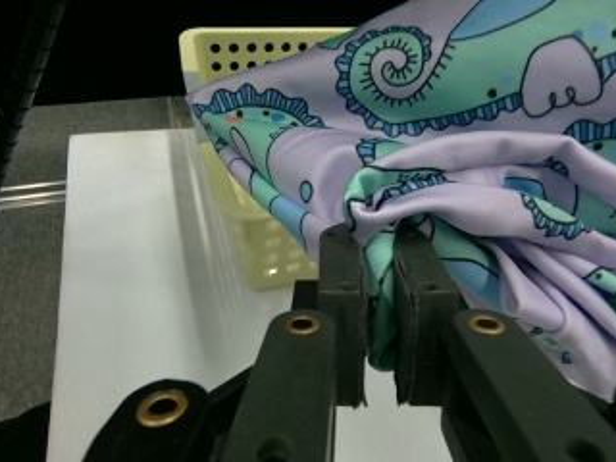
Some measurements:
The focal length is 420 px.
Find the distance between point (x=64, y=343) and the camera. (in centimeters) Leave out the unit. 24.3
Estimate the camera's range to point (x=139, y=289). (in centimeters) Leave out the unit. 27.1
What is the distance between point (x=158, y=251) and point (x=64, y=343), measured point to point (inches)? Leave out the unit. 3.1
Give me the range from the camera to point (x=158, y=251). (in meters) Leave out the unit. 0.292
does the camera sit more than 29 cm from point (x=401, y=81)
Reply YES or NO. NO
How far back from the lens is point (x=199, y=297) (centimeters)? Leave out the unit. 27.1
